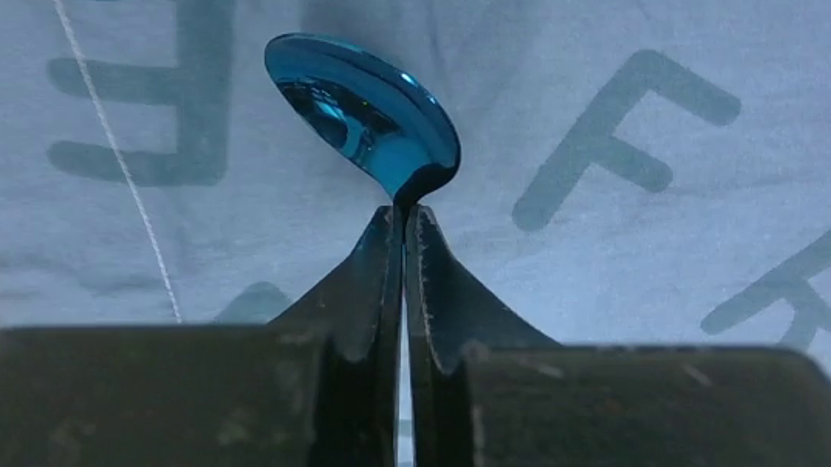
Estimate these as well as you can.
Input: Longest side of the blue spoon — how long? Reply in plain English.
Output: From one end to the other, the blue spoon is roughly 4.7 cm.
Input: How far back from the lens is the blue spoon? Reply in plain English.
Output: The picture puts the blue spoon at a depth of 13.1 cm.
